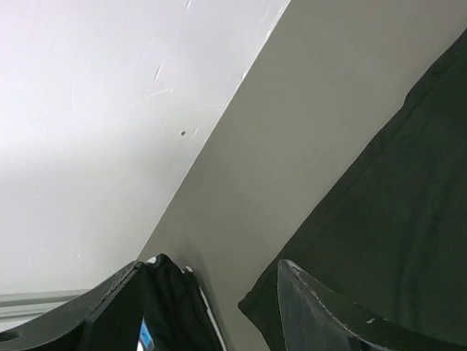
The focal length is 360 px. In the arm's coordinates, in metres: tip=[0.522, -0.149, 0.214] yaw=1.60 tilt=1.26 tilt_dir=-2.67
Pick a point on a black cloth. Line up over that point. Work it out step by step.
Black cloth: pixel (401, 238)
Spot straight below the gripper: (414, 274)
Error right in the image: about -0.006 m
Error up in the image: about 0.026 m
Image right, in the arm's axes = (cos(yaw), sin(yaw)) = (cos(1.60), sin(1.60)) = (-0.029, 1.000)
Image up, in the arm's axes = (-sin(yaw), cos(yaw)) = (-1.000, -0.029)
Move = error right * image right + error up * image up = -0.006 * (-0.029, 1.000) + 0.026 * (-1.000, -0.029) = (-0.026, -0.007) m
New position = tip + move = (0.522, -0.149) + (-0.026, -0.007) = (0.496, -0.156) m
Distance to move = sqrt((-0.026)^2 + (-0.007)^2) = 0.027 m
Already lined up (within 0.02 m)? 0.027 >= 0.02, so no
